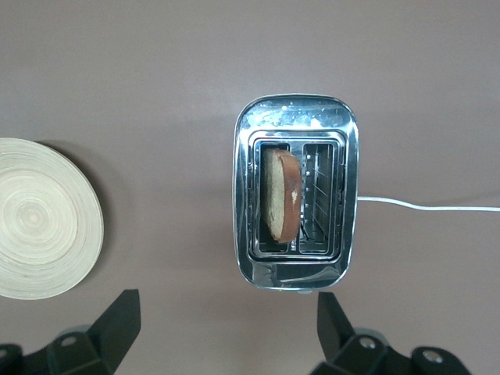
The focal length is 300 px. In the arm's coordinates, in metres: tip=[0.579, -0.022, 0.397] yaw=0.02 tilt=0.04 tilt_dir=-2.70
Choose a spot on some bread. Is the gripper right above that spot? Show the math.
Bread: at (282, 189)
Spot straight below the gripper: (248, 212)
Error right in the image ≈ 0.039 m
Error up in the image ≈ 0.036 m
Image right, in the arm's axes = (cos(yaw), sin(yaw)) = (cos(0.02), sin(0.02)) = (1.000, 0.020)
Image up, in the arm's axes = (-sin(yaw), cos(yaw)) = (-0.020, 1.000)
Move = error right × image right + error up × image up = 0.039 × (1.000, 0.020) + 0.036 × (-0.020, 1.000) = (0.038, 0.037) m
Goal = tip + move = (0.579, -0.022) + (0.038, 0.037) = (0.617, 0.015) m
Distance to move = √(0.038² + 0.037²) = 0.053 m
Lined up (within 0.02 m)? 0.053 ≥ 0.02, so no
